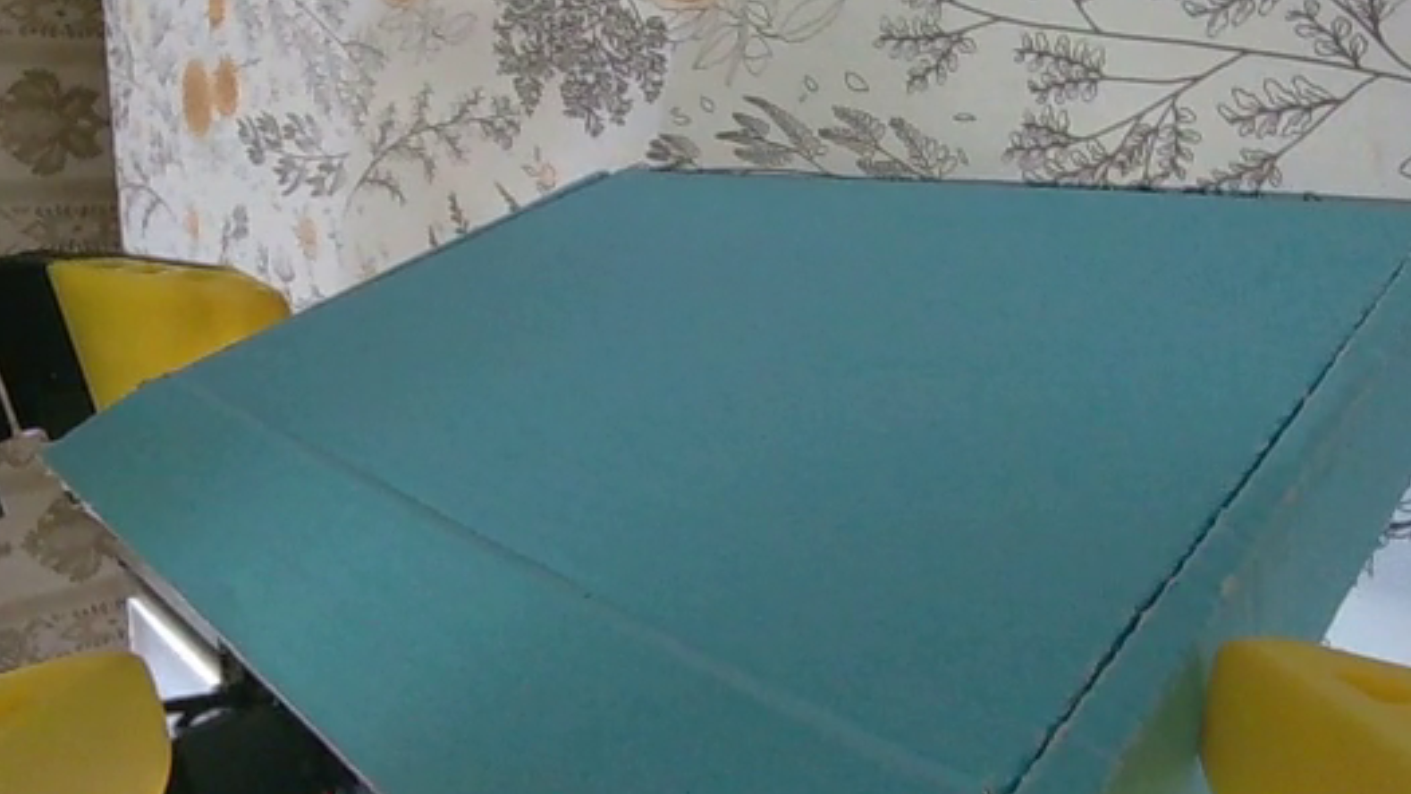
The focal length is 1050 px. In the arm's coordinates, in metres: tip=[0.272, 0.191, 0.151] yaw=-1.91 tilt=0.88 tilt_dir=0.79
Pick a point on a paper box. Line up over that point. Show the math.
Paper box: pixel (822, 460)
Going straight down, the gripper lands at: (713, 681)
Error right in the picture ≈ -0.015 m (measured in the arm's xy plane; from this camera angle, the point appears right of the landing spot)
Error up in the picture ≈ 0.012 m
Picture right, in the arm's axes = (cos(yaw), sin(yaw)) = (cos(-1.91), sin(-1.91)) = (-0.333, -0.943)
Picture up, in the arm's axes = (-sin(yaw), cos(yaw)) = (0.943, -0.333)
Move = error right × picture right + error up × picture up = -0.015 × (-0.333, -0.943) + 0.012 × (0.943, -0.333) = (0.016, 0.010) m
Goal = tip + move = (0.272, 0.191) + (0.016, 0.010) = (0.288, 0.201) m
Distance to move = √(0.016² + 0.010²) = 0.019 m
Lined up before the move (within 0.02 m)? 0.019 < 0.02, so yes
